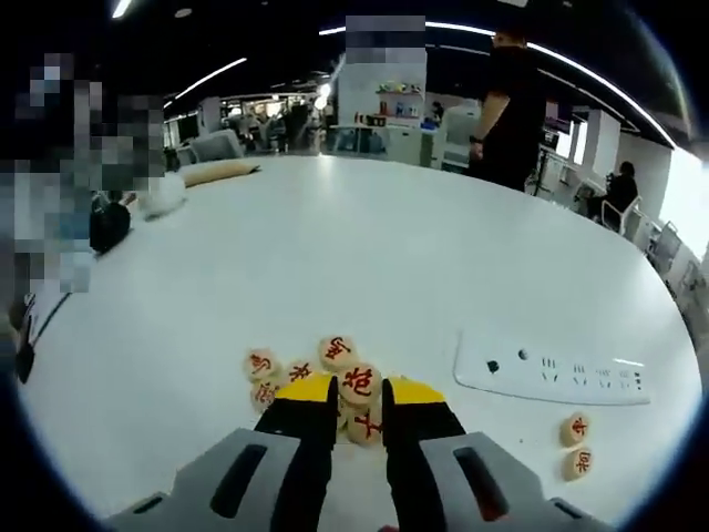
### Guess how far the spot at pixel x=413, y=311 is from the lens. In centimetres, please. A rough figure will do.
20 cm

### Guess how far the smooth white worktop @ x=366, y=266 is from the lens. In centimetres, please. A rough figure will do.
25 cm

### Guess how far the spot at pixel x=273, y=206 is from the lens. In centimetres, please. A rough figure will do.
39 cm

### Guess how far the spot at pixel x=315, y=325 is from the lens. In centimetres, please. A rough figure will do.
19 cm

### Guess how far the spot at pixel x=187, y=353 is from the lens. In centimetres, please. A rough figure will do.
16 cm

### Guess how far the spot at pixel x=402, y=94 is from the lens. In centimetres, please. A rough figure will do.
281 cm

